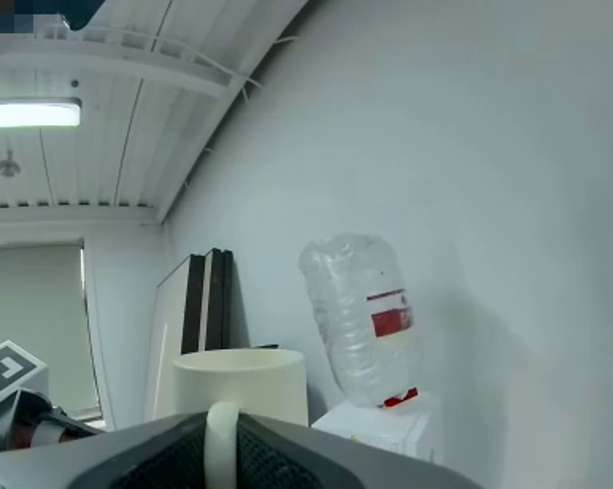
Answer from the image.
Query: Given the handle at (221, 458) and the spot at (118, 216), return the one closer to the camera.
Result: The handle at (221, 458).
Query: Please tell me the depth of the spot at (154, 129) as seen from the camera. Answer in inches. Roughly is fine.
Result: 66 inches.
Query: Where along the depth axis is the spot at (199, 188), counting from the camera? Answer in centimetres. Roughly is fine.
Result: 206 centimetres.
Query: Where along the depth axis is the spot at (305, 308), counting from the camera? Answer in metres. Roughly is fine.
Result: 1.20 metres.
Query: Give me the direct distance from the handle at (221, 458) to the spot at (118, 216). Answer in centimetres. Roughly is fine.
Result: 296 centimetres.
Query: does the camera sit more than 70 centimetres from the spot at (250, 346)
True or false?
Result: True.
